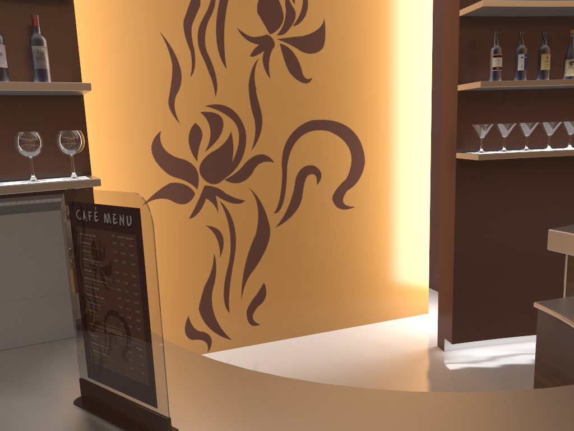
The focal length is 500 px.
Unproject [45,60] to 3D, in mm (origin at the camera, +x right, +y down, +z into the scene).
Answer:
(-1054, -677, 2171)

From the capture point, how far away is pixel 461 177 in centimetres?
323

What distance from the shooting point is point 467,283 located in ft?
11.0

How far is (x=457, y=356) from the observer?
11.4 ft

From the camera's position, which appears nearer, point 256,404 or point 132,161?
point 256,404

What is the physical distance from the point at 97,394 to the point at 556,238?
209cm

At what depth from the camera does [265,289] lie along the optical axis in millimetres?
3722

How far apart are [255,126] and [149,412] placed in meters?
2.83

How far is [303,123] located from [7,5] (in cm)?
199

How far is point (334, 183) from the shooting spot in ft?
12.4

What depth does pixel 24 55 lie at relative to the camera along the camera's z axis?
226 cm

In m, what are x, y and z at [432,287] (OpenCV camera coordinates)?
(1.42, 0.71, 4.87)

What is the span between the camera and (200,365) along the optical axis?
3.58 feet

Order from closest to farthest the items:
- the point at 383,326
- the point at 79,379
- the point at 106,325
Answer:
the point at 106,325
the point at 79,379
the point at 383,326

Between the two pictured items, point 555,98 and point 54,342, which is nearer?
point 54,342

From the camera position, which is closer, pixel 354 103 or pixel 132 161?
pixel 132 161

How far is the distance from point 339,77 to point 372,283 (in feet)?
5.35

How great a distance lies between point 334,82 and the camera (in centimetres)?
365

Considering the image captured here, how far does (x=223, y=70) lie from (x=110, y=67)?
2.39 ft

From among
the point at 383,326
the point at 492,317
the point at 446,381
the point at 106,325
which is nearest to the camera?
the point at 106,325

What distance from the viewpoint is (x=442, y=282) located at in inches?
137

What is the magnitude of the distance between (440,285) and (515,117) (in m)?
1.23

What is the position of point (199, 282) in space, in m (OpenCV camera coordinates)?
(-0.63, 0.48, 3.54)
